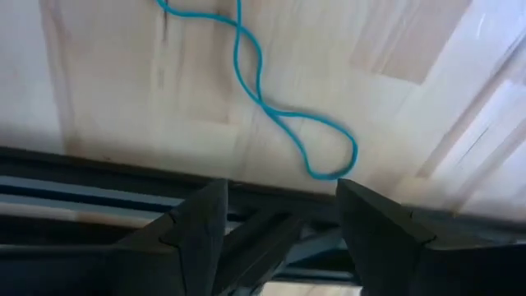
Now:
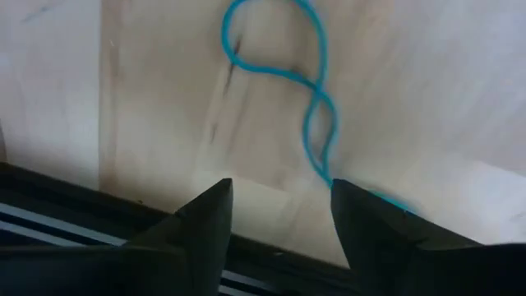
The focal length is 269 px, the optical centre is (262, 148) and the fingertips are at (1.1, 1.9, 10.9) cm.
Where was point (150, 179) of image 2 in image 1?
[112, 137]
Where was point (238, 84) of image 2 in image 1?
[174, 30]
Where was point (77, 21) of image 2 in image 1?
out of view
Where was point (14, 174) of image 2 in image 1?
out of view
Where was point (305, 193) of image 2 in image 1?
[250, 122]
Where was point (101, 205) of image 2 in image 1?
[73, 165]
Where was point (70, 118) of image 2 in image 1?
[23, 84]
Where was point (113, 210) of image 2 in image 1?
[82, 170]
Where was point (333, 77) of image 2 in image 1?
[249, 12]
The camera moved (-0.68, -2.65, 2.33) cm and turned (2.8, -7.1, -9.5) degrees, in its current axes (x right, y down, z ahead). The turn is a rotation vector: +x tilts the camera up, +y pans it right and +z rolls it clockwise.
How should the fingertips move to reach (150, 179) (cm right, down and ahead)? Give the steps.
Match in image 1: (112, 137)
Lens distortion: small
Corrected for the turn = (112, 137) rotated by (-2.8, 7.1, 9.5) degrees = (156, 130)
Parallax in y = 130 - 179 = -49 px
Pixels from centre = 130 - 148 = -18 px
Depth = (focal length * move down - pixels from centre * move ahead) / parallax = (269 * (-2.65) - (-18) * 2.33) / (-49) = (-712.85 - (-41.94)) / (-49) = -670.91 / (-49) = 13.7 cm
Right of the camera = (x - centre x) * depth / focal length = (150 - 262) * 13.7 / 269 = -5.7 cm
Down from the camera = (y - centre y) * depth / focal length = (179 - 148) * 13.7 / 269 = 1.6 cm
From the fingertips = (right, down, depth) - fingertips = (-5.7, 1.6, 13.7) - (1.1, 1.9, 10.9) = (-6.8, -0.3, 2.8) cm
Between the fingers? no
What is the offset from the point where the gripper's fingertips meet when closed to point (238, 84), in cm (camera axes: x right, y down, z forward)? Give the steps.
Match in image 1: (174, 30)
Lens distortion: small
Corrected for the turn = (174, 30) rotated by (-2.8, 7.1, 9.5) degrees = (229, 39)
Parallax in y = 39 - 84 = -45 px
Pixels from centre = 39 - 148 = -109 px
Depth = (focal length * move down - pixels from centre * move ahead) / parallax = (269 * (-2.65) - (-109) * 2.33) / (-45) = (-712.85 - (-253.97)) / (-45) = -458.88 / (-45) = 10.2 cm
Right of the camera = (x - centre x) * depth / focal length = (238 - 262) * 10.2 / 269 = -0.9 cm
Down from the camera = (y - centre y) * depth / focal length = (84 - 148) * 10.2 / 269 = -2.4 cm
From the fingertips = (right, down, depth) - fingertips = (-0.9, -2.4, 10.2) - (1.1, 1.9, 10.9) = (-2.0, -4.3, -0.7) cm
Between the fingers? no
